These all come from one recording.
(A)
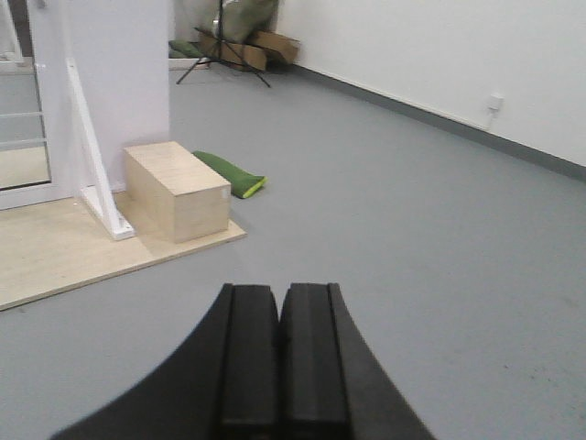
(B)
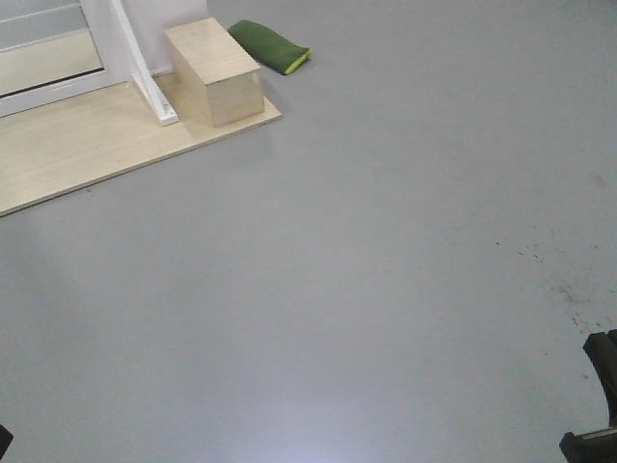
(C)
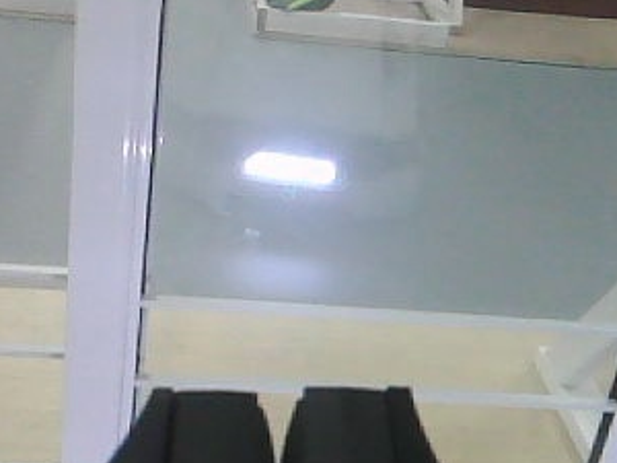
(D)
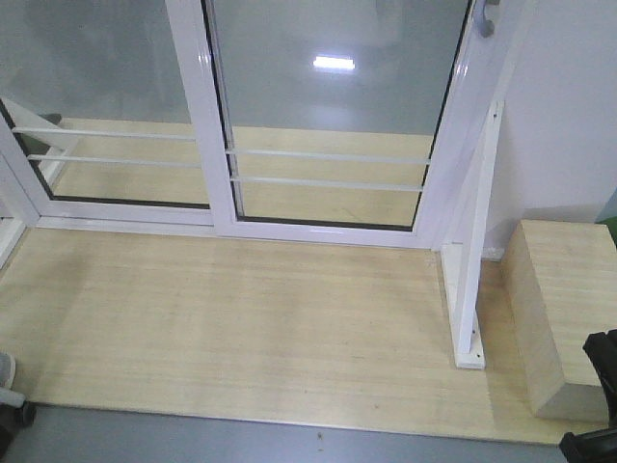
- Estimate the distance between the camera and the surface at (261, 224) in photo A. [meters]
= 1.94
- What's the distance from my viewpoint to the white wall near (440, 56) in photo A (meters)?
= 3.34
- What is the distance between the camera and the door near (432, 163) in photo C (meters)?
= 1.06
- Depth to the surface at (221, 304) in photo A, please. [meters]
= 0.13
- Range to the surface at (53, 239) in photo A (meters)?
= 1.65
